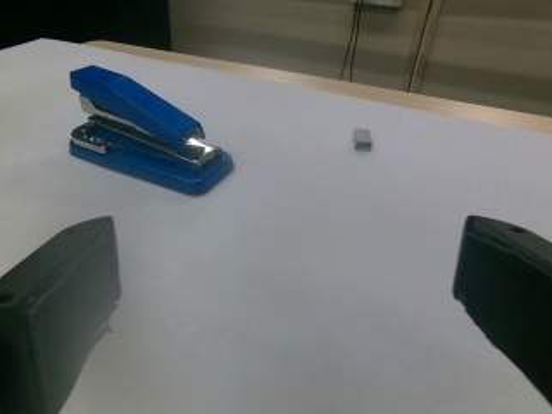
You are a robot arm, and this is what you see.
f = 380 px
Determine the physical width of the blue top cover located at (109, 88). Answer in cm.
2.7 cm

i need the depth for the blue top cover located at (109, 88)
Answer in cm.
26.4 cm

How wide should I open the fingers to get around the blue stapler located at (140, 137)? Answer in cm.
5.8 cm

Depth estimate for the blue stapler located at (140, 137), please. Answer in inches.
10.7 in

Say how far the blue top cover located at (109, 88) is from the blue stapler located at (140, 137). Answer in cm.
3.9 cm

